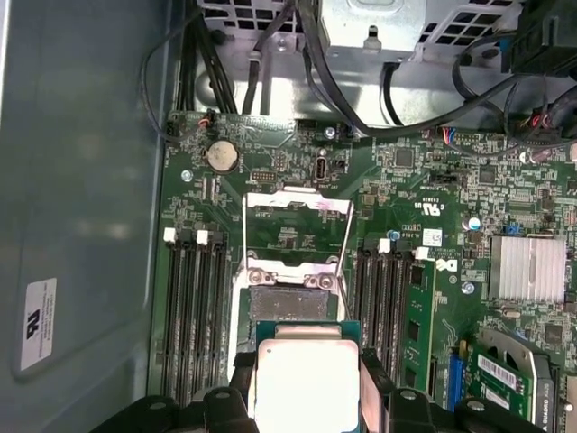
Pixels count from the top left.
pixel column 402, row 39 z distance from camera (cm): 16.3
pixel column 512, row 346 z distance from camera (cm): 18.9
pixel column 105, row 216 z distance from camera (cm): 17.3
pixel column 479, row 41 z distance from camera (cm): 23.7
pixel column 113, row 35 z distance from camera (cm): 16.7
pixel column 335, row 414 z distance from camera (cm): 14.8
